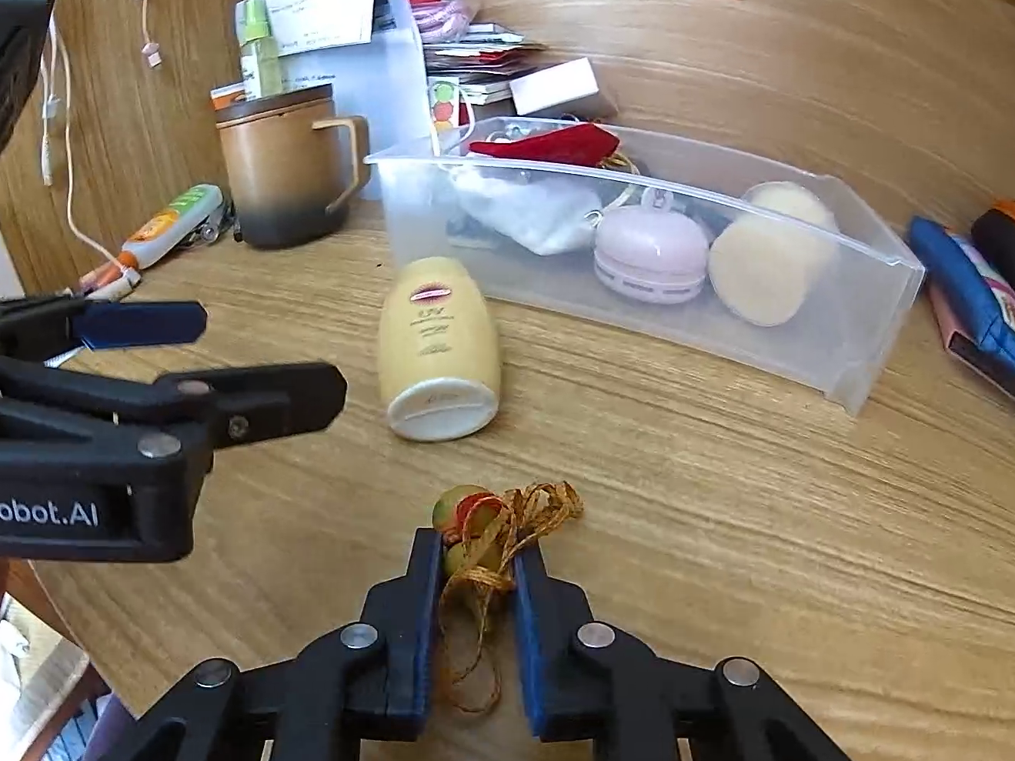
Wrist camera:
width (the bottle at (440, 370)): 4.4 centimetres
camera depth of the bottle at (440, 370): 15.3 centimetres
